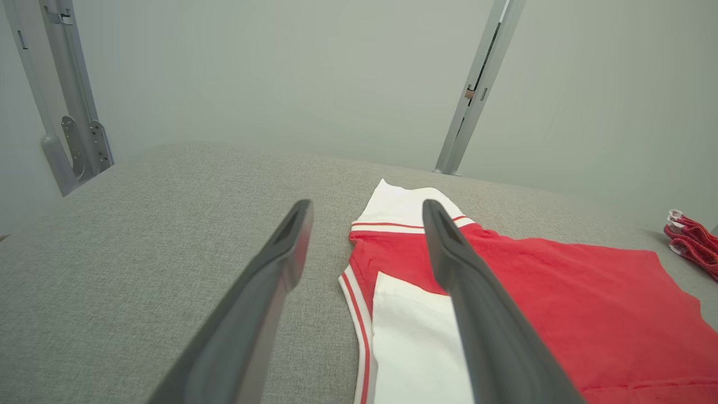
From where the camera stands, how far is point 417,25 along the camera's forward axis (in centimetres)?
65.9

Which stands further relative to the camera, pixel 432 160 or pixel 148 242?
pixel 432 160

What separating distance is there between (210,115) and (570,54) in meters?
0.981

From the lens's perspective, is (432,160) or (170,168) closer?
(170,168)

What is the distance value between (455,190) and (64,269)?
480mm

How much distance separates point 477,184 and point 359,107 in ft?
1.283

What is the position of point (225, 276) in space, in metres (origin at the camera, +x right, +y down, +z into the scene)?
(-0.115, 0.072, 0.234)

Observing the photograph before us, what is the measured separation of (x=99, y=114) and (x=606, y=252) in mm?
1128

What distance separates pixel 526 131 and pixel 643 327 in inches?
26.76

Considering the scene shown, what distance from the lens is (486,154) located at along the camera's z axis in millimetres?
852

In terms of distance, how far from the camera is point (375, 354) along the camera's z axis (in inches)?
7.73

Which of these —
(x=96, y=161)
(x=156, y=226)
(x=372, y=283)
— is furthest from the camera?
(x=96, y=161)

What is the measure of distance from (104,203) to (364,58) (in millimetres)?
606

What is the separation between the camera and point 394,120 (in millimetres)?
773

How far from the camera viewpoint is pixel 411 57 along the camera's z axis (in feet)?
2.274

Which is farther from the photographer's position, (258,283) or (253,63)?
(253,63)

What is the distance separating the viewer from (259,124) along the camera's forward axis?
0.754 metres

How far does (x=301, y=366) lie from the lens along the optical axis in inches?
7.46

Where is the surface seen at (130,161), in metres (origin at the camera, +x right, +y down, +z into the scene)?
(-0.336, -0.047, 0.393)

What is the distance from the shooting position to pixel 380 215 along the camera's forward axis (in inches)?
13.16

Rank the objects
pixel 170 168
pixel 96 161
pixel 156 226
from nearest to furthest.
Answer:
pixel 156 226
pixel 170 168
pixel 96 161

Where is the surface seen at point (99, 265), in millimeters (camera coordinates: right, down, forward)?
(-221, 61, 224)

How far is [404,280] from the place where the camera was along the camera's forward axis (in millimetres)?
250
